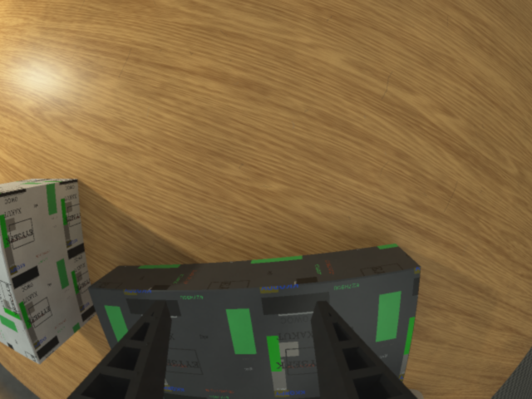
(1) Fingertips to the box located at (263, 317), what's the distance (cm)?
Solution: 5.5
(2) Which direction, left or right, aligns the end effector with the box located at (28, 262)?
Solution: left
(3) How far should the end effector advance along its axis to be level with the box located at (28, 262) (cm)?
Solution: 4.2
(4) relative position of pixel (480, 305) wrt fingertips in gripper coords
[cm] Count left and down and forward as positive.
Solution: -22.6, 8.3, 3.1
